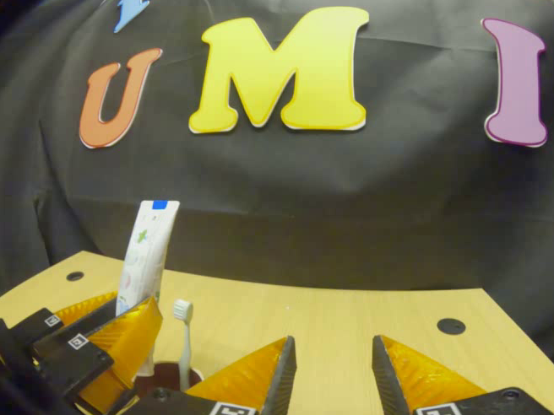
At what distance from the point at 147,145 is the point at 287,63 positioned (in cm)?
36.2

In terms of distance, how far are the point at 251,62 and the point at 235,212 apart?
337 mm

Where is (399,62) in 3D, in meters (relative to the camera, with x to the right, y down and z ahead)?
(0.197, -0.300, 0.383)

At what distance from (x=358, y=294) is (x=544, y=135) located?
53.1cm

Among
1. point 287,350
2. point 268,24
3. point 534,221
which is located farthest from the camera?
point 268,24

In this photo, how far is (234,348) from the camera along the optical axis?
0.350 meters

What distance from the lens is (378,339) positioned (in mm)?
120

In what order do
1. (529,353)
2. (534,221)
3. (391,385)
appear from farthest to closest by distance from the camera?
(534,221), (529,353), (391,385)

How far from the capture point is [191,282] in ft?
1.834

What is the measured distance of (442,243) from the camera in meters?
0.437

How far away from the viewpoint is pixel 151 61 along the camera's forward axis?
21.31 inches

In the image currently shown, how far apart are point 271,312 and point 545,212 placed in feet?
1.934

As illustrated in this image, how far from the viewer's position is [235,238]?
543 mm

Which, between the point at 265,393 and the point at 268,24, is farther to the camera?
the point at 268,24

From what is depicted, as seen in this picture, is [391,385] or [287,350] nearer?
[391,385]

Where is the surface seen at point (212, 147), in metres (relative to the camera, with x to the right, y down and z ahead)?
(-0.132, -0.135, 0.519)

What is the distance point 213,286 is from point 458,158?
558mm

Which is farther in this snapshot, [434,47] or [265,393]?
[434,47]

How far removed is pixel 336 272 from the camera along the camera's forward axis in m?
0.511

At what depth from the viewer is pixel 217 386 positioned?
86mm

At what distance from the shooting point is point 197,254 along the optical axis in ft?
1.902

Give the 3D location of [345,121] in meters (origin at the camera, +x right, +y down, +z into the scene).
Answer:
(0.112, -0.171, 0.435)

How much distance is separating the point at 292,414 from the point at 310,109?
20.36 inches
